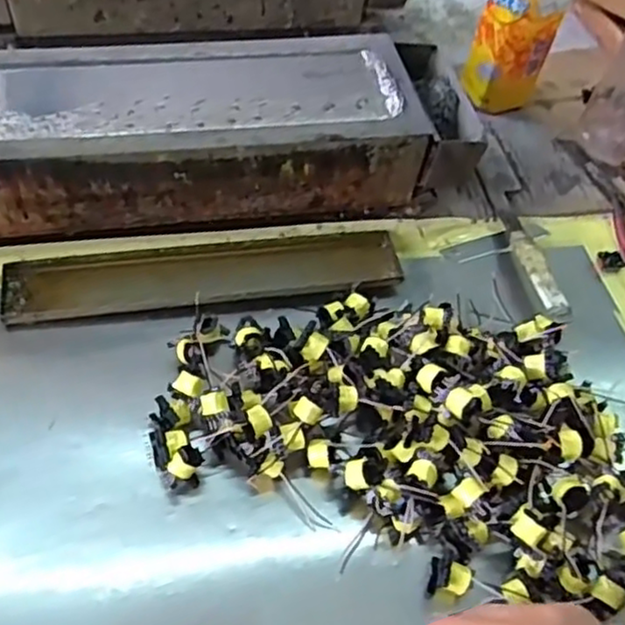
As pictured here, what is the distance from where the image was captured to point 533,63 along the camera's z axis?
68.4 cm

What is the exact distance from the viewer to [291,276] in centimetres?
54.3

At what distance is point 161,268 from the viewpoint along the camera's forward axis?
0.548 meters

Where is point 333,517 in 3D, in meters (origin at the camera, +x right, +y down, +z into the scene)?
(0.013, 0.130, 0.433)

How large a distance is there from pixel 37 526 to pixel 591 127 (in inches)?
23.10

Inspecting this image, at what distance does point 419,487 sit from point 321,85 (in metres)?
0.317

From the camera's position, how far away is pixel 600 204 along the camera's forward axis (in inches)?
25.44

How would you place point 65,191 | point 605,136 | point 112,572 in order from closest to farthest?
1. point 112,572
2. point 65,191
3. point 605,136

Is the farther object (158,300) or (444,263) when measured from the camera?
(444,263)

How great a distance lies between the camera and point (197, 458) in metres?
0.433

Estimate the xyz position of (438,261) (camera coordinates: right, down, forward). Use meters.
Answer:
(0.102, -0.040, 0.585)

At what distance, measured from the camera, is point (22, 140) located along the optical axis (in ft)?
1.587

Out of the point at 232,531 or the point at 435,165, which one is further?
the point at 435,165

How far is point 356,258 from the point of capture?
1.857 ft

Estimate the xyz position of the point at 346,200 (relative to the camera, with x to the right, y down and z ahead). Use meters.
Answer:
(0.025, -0.086, 0.563)

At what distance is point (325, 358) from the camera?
480mm

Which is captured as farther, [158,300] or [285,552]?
[158,300]

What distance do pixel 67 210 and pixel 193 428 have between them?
192 mm

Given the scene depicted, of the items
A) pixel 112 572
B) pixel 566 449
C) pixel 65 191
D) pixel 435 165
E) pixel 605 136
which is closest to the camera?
pixel 112 572

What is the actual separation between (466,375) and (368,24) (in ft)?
1.394

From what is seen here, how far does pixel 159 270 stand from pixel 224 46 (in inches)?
7.38

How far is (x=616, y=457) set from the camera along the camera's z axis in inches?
17.96

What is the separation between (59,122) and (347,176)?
0.697ft
